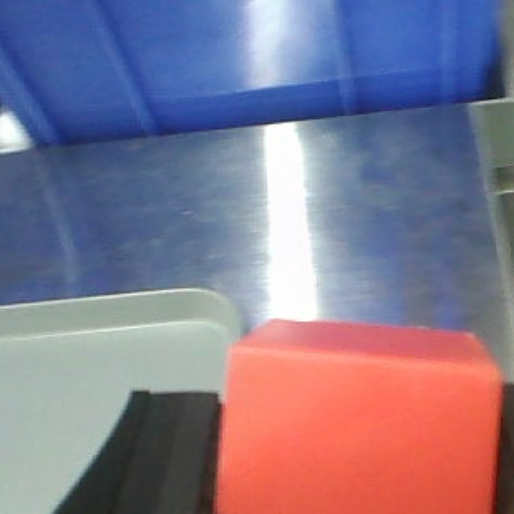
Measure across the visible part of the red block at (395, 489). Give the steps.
Actual size: about 3.3 cm
Opposite edges: (216, 479), (494, 496)
Apparent size = sqrt((494 - 216)^2 + (496 - 479)^2) = 279 px
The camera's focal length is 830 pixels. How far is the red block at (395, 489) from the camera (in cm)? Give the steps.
Depth = focal length * actual size / apparent size = 830 * 3.3 / 279 = 9.8 cm
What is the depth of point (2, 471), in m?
0.376
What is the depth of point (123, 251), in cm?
46.5
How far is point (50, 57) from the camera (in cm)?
49.2
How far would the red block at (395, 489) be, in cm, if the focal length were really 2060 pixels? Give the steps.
Depth = focal length * actual size / apparent size = 2060 * 3.3 / 279 = 24.4 cm
